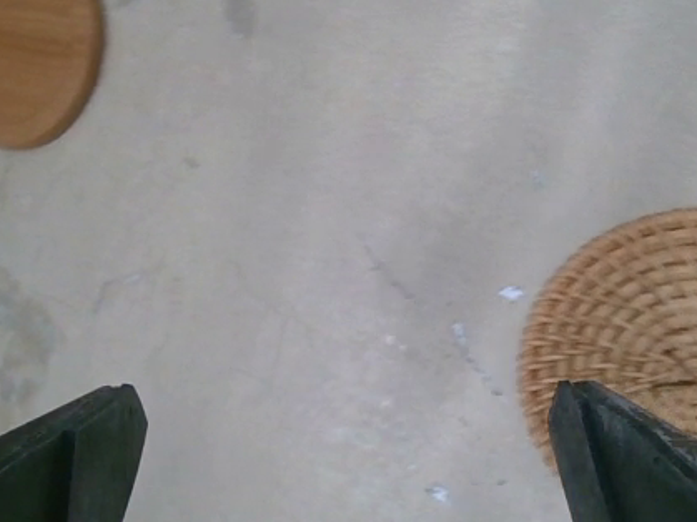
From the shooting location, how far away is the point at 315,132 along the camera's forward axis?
26.0cm

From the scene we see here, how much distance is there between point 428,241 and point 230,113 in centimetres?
9.5

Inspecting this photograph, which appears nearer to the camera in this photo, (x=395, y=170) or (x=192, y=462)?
(x=395, y=170)

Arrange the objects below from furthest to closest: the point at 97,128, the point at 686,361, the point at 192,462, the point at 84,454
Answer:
the point at 97,128 > the point at 192,462 > the point at 686,361 > the point at 84,454

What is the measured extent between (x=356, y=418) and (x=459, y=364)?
0.043 m

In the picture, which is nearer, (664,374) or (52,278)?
(664,374)

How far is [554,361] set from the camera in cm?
21.3

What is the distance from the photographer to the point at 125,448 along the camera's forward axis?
0.142m

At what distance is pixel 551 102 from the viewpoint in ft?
0.729

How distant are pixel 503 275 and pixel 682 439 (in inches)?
4.93

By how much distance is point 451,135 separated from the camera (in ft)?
0.776

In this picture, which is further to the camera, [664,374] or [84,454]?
[664,374]

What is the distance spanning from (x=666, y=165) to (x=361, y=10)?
11.7 centimetres

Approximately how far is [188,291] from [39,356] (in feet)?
0.285

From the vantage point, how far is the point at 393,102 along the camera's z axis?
0.809ft

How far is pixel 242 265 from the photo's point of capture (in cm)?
27.2

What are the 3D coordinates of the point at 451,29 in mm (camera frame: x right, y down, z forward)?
(35, -77, 238)

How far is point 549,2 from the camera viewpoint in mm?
223

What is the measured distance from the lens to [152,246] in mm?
292

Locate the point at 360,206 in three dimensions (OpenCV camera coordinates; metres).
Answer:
(0.004, -0.019, 0.251)

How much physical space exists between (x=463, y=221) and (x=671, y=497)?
5.83 inches

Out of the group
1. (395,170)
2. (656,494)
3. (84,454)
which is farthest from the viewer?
(395,170)

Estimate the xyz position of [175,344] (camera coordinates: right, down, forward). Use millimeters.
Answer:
(-68, 33, 285)
